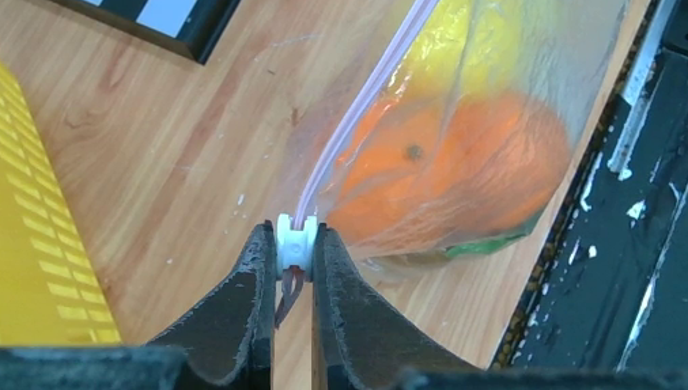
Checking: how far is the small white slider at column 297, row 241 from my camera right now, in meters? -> about 0.131 m
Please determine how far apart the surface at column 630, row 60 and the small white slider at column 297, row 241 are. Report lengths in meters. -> about 0.417 m
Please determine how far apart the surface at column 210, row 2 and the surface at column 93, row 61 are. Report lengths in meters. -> about 0.118 m
